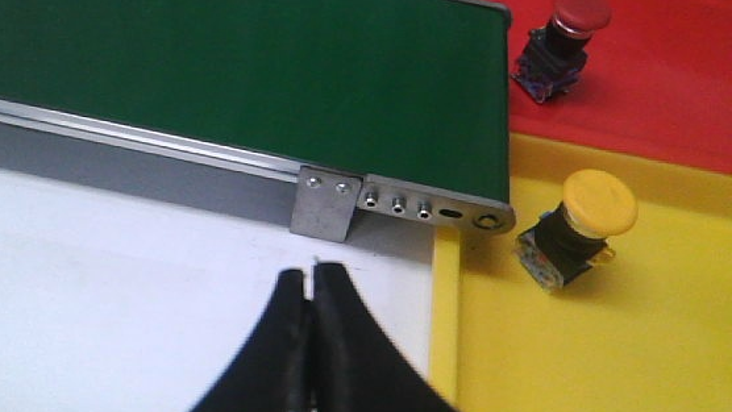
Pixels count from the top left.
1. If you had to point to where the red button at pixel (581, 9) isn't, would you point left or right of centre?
left
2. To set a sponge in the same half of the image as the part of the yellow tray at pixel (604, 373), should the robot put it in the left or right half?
right
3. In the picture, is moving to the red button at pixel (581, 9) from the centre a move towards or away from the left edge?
away from
